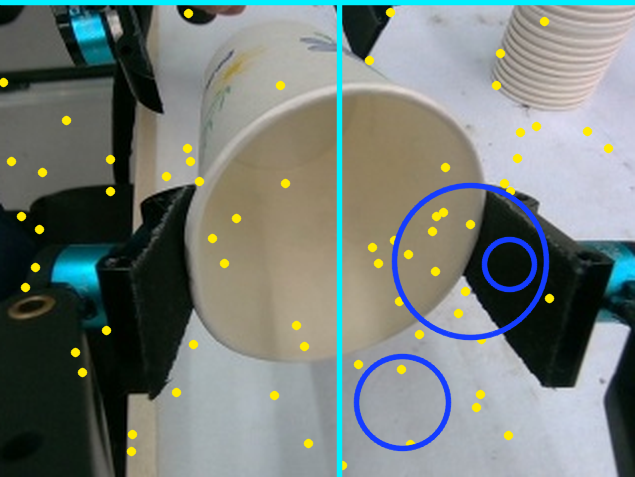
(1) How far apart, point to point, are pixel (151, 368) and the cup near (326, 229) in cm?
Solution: about 6.4 centimeters
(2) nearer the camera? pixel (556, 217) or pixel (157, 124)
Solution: pixel (556, 217)
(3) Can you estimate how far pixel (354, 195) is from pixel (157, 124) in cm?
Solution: about 22.1 centimeters
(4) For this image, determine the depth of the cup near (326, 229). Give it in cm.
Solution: about 12.4 centimeters
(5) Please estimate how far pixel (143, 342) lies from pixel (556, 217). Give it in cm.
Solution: about 24.9 centimeters
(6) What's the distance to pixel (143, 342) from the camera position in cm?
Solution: about 7.1 centimeters
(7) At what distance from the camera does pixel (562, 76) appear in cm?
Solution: about 29.2 centimeters
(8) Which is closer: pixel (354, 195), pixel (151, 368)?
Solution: pixel (151, 368)
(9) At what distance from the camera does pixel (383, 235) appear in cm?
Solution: about 11.4 centimeters
